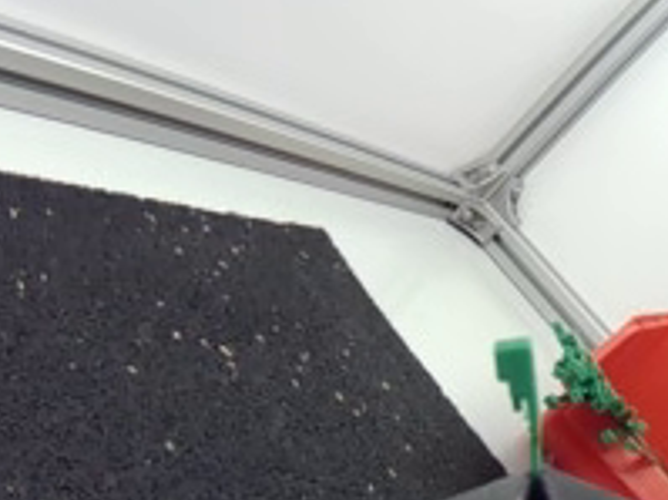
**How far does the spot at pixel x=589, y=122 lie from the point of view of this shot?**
Its depth is about 84.1cm.

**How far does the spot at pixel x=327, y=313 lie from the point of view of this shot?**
Its depth is about 47.2cm.

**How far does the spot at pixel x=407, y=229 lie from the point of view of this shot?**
Its depth is about 74.6cm.

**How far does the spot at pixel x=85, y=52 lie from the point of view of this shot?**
Its depth is about 46.6cm.

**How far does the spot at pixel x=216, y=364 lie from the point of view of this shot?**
Its depth is about 36.0cm.

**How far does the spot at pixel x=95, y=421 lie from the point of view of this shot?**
Its depth is about 28.0cm.

